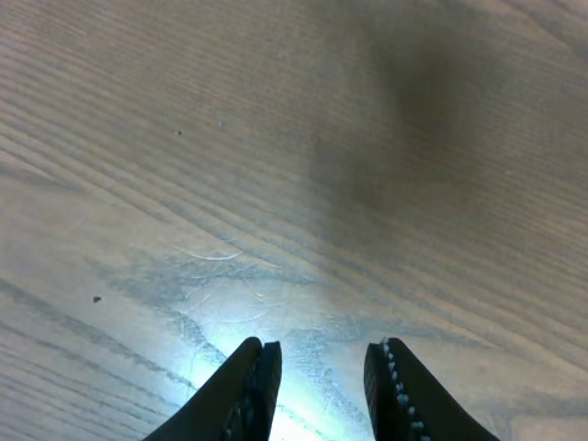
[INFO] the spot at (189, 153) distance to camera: 0.23 meters.
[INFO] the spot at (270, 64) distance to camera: 0.23 meters.
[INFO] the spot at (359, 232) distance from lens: 0.22 meters.
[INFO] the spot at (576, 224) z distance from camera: 0.22 meters.
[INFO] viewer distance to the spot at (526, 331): 0.22 meters.
